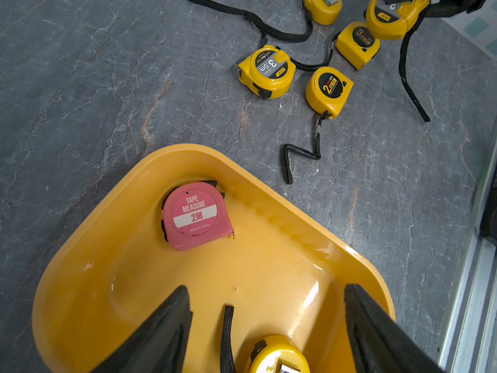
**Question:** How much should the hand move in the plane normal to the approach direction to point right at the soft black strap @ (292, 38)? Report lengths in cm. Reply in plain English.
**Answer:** The sideways and vertical offset from the gripper's axis to the soft black strap @ (292, 38) is 4.0 cm right and 12.4 cm up.

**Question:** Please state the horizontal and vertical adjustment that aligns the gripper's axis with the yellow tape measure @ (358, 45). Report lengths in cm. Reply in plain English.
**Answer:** In the tool frame, pointing the fingers straight at the yellow tape measure @ (358, 45) calls for a shift of 13.7 cm right and 11.5 cm up.

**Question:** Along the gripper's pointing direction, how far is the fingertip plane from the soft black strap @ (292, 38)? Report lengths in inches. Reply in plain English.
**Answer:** The axial distance from the jaws to the soft black strap @ (292, 38) is 11.6 in.

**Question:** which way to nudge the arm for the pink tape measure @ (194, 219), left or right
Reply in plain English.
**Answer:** Relative to the end effector, the pink tape measure @ (194, 219) falls on the left.

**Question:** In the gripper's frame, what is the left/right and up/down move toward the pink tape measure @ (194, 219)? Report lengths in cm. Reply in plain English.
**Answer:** To line the gripper up with the pink tape measure @ (194, 219) in its own frame, it should move 6.6 cm left and 3.2 cm down.

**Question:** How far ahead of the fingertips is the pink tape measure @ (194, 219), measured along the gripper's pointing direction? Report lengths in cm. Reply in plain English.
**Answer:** The approach depth from the fingertips to the pink tape measure @ (194, 219) is about 9.8 cm.

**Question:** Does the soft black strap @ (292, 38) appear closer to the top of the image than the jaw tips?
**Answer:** Yes.

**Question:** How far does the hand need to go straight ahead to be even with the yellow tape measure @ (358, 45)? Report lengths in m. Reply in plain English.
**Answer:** The approach-axis offset between the TCP and the yellow tape measure @ (358, 45) is 0.293 m.

